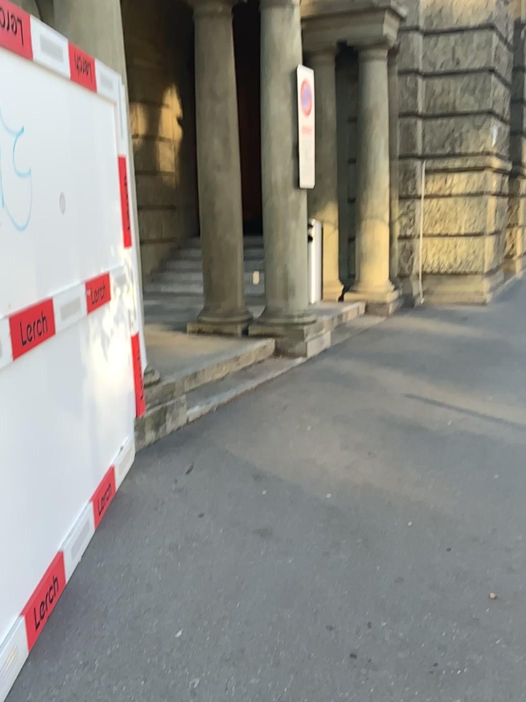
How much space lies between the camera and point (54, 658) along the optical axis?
2656 millimetres

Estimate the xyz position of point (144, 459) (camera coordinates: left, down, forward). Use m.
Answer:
(0.70, 0.64, 4.69)

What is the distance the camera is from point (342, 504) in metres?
3.95

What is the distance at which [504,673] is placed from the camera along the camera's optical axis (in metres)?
2.54

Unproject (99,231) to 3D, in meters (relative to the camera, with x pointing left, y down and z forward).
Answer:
(0.83, -0.61, 4.09)

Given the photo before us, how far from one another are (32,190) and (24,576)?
4.49 feet

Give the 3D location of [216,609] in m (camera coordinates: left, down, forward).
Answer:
(0.18, 0.97, 2.97)

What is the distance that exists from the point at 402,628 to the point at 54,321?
1781mm

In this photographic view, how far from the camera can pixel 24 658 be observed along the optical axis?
264 centimetres

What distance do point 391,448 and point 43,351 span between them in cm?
243

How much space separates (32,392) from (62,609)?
839 millimetres

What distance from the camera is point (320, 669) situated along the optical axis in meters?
2.57

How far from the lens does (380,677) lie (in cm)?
252

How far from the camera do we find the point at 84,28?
4.57 meters

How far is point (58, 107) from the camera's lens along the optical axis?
3269 mm

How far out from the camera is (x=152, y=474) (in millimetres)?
4440

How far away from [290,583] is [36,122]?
2017 millimetres
